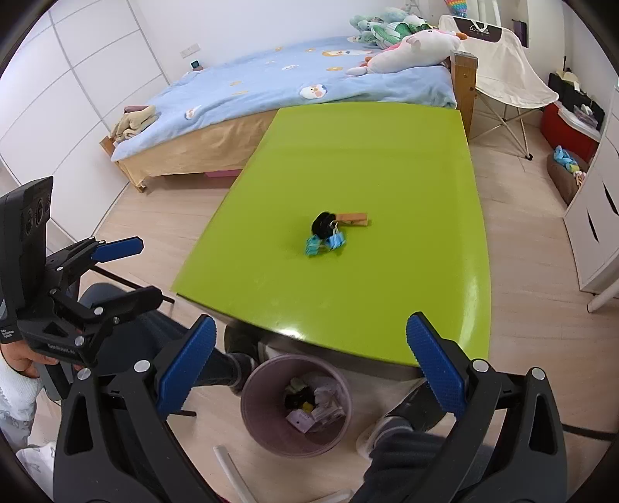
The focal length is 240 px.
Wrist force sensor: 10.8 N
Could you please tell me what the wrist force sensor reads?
10.8 N

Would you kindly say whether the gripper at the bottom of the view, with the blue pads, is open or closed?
The gripper is open.

What depth does the camera see the green table at [387, 154] at? Roughly is fine.
0.39 meters, roughly.

What's the range from the camera to point [371, 423]? Roughly is fine.
Roughly 0.46 meters from the viewpoint.

What is the direct line distance between the purple trash bin at [295, 404] and point [407, 60]? Roughly is fine.
Roughly 0.96 meters in a straight line.

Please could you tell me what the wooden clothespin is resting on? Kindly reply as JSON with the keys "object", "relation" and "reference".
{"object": "wooden clothespin", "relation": "on", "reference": "green table"}

Say the depth of the wooden clothespin at [354, 218]. Roughly is fine.
Roughly 0.31 meters.

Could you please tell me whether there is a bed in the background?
Yes, there is.

